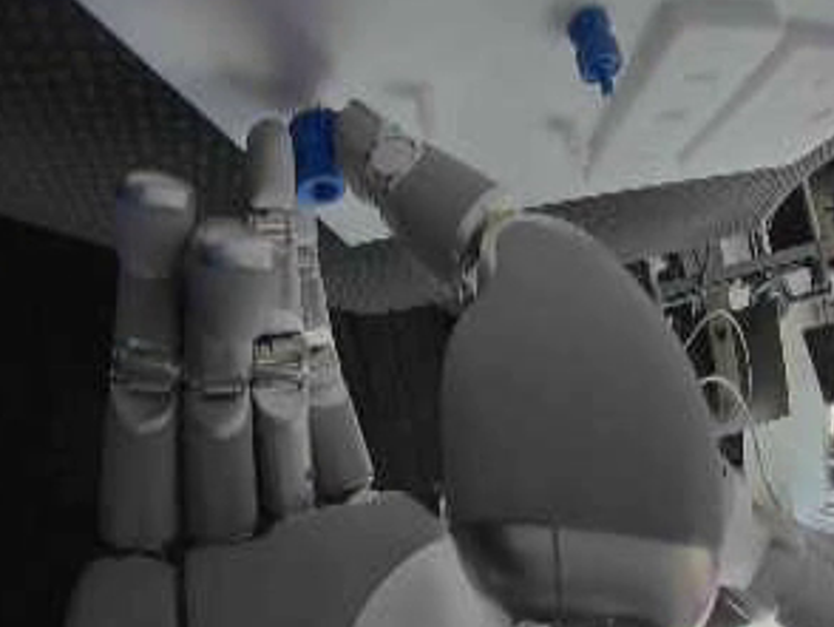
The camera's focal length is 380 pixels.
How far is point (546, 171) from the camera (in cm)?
20.6
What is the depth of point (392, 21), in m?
0.100
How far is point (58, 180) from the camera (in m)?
0.143
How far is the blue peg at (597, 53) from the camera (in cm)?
9.6
